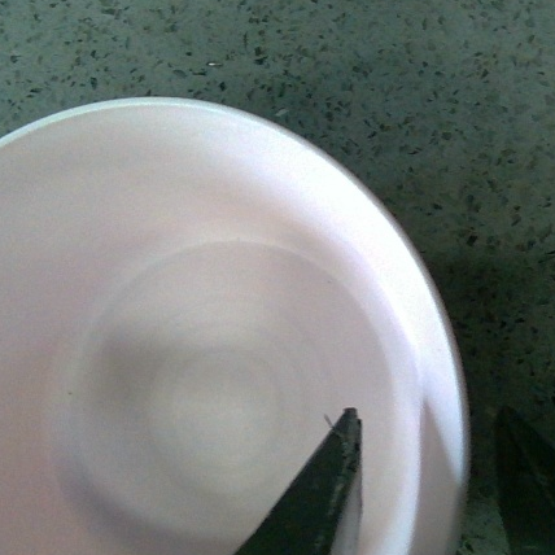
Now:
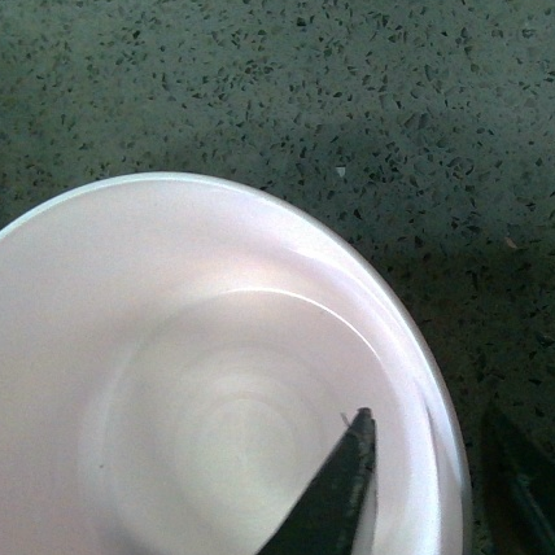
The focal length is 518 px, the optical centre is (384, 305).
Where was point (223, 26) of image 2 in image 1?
out of view
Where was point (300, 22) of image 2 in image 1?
out of view
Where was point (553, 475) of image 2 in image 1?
on the gripper
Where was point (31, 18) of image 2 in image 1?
out of view
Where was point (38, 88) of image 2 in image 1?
out of view
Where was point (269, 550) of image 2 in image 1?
on the gripper
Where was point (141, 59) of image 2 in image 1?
out of view
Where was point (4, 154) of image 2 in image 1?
out of view
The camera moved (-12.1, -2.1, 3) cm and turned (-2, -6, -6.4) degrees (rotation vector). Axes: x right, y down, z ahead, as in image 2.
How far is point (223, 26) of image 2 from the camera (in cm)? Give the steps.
Match in image 1: out of view, so can't triangulate
Depth ≈ 14.9 cm
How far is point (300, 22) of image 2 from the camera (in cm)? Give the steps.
Match in image 1: out of view, so can't triangulate
Depth ≈ 14.4 cm
